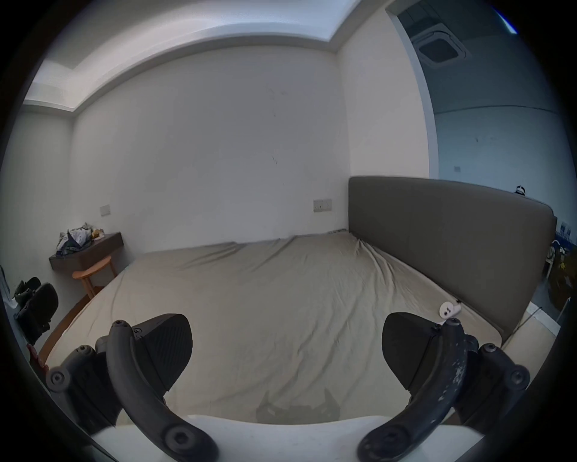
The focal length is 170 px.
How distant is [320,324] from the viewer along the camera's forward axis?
1.840 ft

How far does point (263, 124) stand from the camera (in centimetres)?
120.0

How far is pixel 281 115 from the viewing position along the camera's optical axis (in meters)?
1.202

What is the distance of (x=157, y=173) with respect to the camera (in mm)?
1114

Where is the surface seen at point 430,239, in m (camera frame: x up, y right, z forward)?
(-0.038, 0.705, 0.656)

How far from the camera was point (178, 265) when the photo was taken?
40.65 inches

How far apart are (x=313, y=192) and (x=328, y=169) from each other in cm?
24.5

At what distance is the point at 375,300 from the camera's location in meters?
0.637

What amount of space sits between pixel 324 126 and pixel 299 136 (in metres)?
0.252

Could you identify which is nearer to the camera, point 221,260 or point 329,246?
point 221,260

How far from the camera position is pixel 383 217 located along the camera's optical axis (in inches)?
40.48

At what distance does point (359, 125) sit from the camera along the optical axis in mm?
1152

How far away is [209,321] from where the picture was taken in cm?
58.0

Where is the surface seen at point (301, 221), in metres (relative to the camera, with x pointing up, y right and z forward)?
(0.088, 0.109, 1.487)

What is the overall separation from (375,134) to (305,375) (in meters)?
1.410

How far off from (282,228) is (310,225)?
10.27 inches

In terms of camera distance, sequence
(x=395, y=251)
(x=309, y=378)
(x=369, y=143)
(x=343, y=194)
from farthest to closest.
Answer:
(x=343, y=194) > (x=369, y=143) > (x=395, y=251) > (x=309, y=378)

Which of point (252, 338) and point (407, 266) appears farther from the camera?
point (407, 266)

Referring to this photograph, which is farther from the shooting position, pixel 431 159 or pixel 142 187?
pixel 142 187

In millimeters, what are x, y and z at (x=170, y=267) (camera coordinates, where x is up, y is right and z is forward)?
(-256, -838, 1002)

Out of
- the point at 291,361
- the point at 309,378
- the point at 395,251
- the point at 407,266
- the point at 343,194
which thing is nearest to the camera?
the point at 309,378

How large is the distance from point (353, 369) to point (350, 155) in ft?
5.069

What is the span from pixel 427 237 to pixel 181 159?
1.758m
